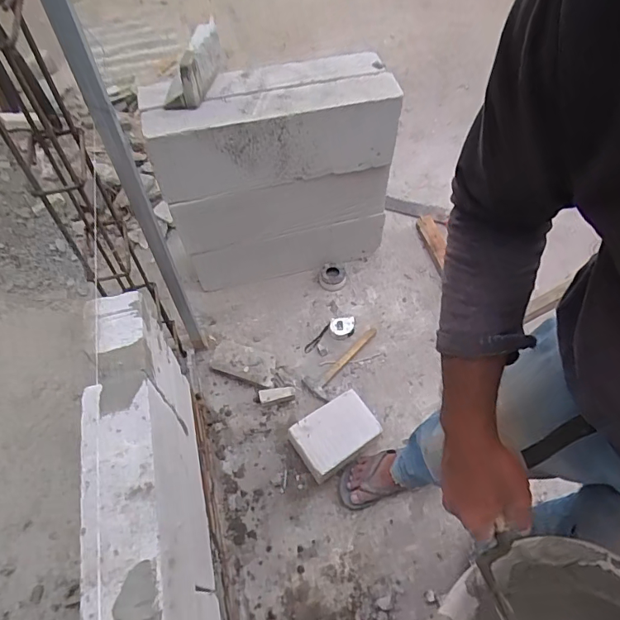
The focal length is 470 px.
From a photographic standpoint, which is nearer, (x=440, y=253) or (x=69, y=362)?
(x=69, y=362)

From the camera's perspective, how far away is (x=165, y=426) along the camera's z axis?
32.65 inches

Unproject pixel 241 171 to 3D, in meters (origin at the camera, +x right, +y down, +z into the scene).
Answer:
(-0.167, -0.338, 1.149)

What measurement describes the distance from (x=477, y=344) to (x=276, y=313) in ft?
3.586

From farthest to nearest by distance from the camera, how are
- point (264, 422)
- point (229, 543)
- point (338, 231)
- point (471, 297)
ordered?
point (338, 231) > point (264, 422) > point (229, 543) > point (471, 297)

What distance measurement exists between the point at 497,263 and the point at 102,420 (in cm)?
58.3

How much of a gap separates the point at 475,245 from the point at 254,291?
1172 mm

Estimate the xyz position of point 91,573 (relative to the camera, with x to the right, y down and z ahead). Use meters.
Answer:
(-0.272, 0.327, 0.585)

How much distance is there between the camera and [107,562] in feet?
1.942

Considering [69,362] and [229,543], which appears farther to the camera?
[69,362]

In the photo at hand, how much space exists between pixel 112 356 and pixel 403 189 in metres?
1.297

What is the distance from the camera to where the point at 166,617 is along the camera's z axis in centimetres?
57.3

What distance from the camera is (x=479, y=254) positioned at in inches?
16.30

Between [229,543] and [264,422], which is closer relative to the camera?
[229,543]

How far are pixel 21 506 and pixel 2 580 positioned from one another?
0.163 m

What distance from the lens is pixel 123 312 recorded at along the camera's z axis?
795mm

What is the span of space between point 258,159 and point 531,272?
2.722 ft

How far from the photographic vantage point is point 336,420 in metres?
1.175

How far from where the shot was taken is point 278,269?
4.945 feet

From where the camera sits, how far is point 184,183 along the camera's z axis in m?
1.160

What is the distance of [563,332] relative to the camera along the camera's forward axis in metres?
0.492

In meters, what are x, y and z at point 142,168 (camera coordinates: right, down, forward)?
(-0.619, -0.524, 1.739)

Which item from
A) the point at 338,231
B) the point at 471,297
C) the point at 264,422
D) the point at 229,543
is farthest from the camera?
the point at 338,231
